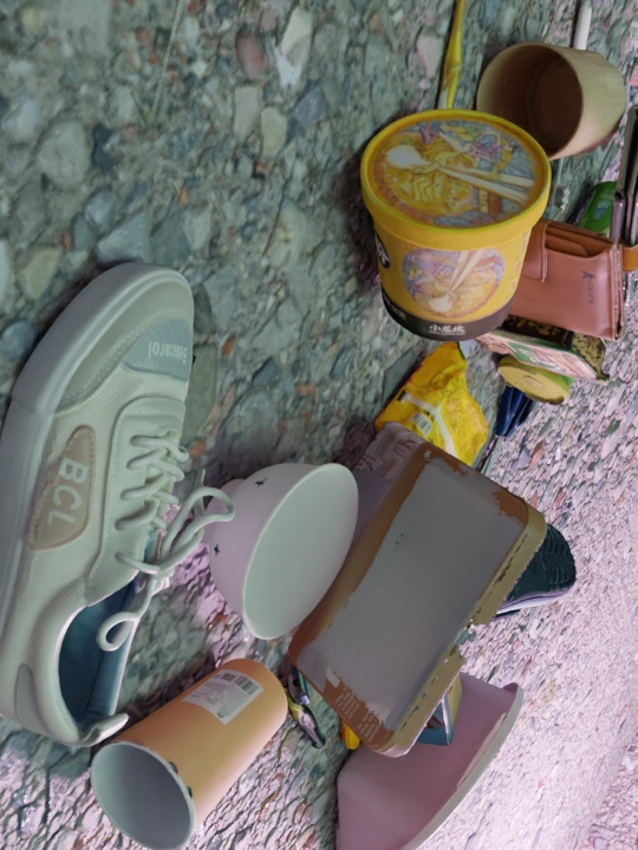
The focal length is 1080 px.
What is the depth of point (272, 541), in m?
0.65
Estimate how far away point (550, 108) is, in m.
0.78
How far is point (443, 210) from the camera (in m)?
0.66
